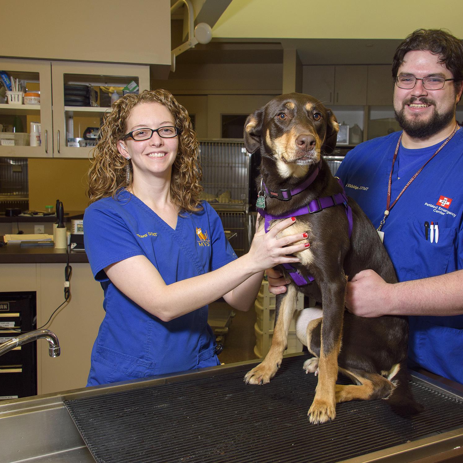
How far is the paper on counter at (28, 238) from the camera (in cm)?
340.4
